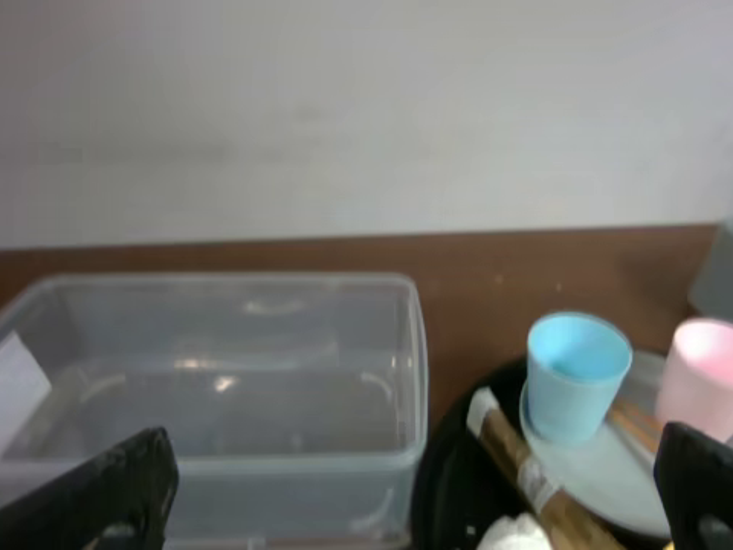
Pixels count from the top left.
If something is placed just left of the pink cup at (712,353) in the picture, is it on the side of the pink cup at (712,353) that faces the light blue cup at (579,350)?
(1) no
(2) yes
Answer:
(2)
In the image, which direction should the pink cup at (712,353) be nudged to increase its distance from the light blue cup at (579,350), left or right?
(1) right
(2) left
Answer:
(1)
